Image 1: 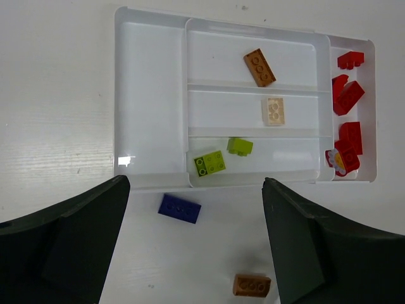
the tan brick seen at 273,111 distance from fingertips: 316 mm.
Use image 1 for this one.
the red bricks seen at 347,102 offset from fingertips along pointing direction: 291 mm.
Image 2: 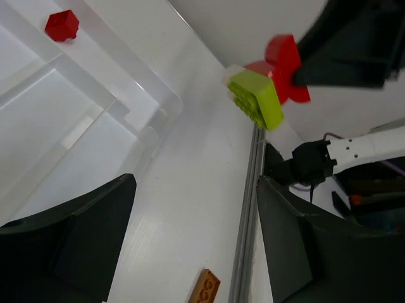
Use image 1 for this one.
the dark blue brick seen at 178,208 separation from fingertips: 258 mm.
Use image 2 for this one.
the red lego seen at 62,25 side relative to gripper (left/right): Left.
